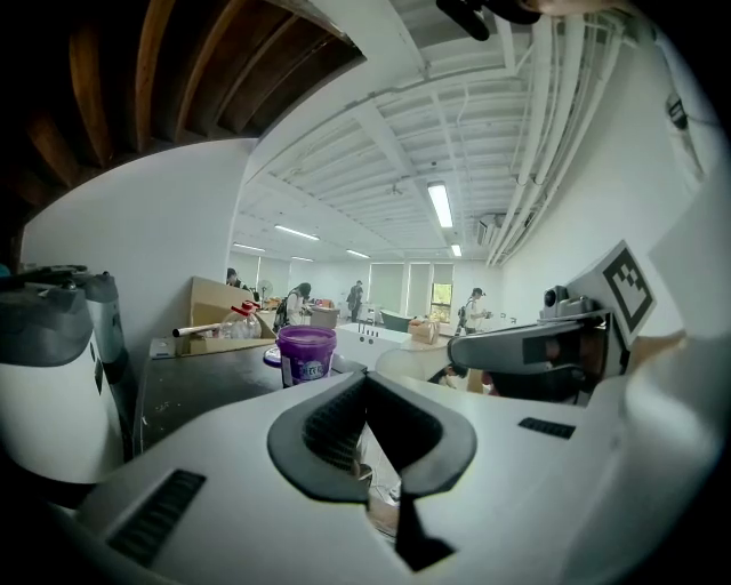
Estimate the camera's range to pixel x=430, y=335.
Roughly 4.19 m.

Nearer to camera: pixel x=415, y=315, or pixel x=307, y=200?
Should be pixel x=307, y=200.

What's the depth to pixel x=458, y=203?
About 2.30 m.

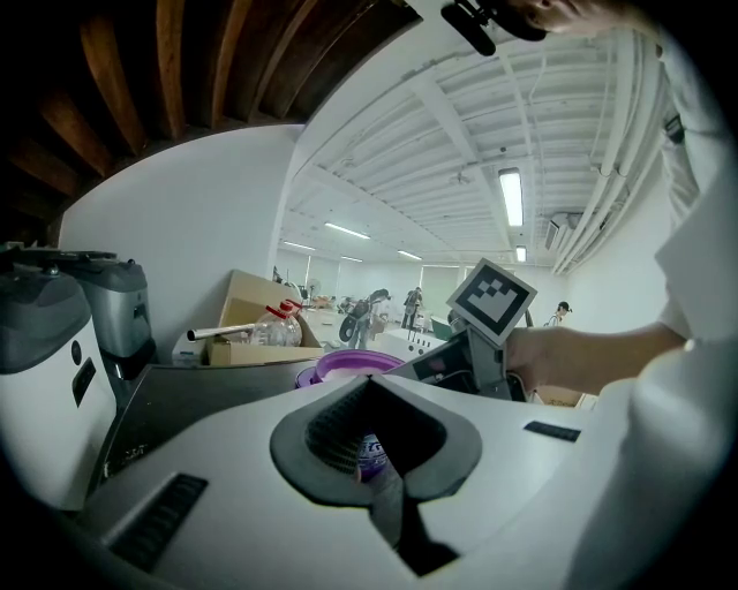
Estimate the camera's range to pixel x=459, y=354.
Roughly 0.15 m.

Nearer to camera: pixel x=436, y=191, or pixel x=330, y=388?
Should be pixel x=330, y=388.

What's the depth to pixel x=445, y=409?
About 0.06 m.

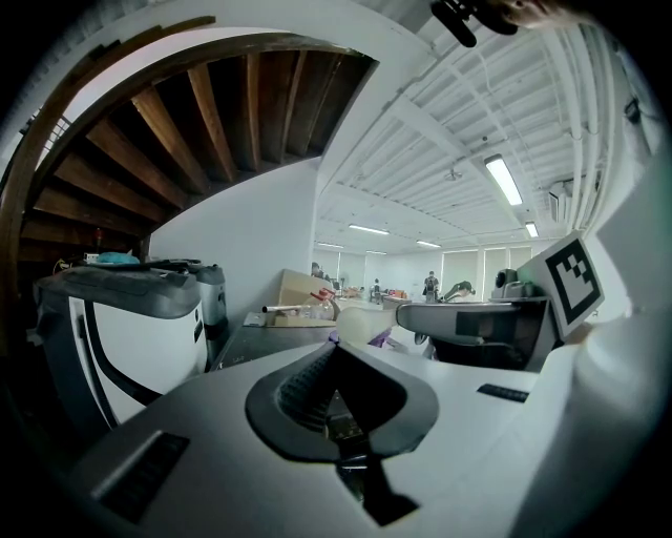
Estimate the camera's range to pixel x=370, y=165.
Roughly 1.99 m.

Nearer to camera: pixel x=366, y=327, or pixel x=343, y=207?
Should be pixel x=366, y=327.

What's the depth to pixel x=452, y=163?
About 1.53 m.

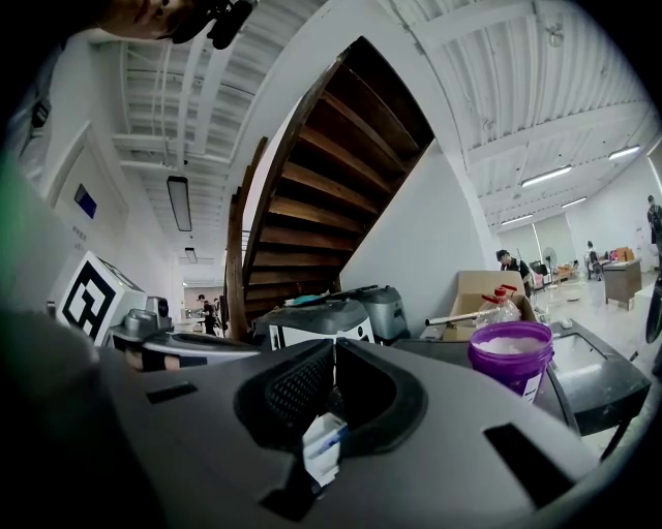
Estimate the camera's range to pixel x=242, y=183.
Roughly 1.30 m.

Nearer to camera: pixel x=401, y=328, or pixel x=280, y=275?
Should be pixel x=401, y=328.

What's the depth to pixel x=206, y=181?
About 1.45 m.

